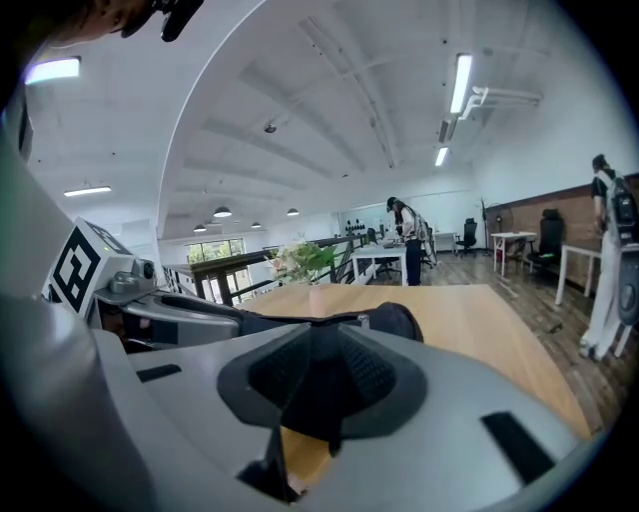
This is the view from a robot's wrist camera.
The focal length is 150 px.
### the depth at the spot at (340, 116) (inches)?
101.3

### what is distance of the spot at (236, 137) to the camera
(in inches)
105.1

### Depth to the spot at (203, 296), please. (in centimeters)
72.3

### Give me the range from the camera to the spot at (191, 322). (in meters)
0.091

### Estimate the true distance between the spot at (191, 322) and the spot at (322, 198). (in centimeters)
688.9

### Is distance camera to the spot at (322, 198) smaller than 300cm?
No.

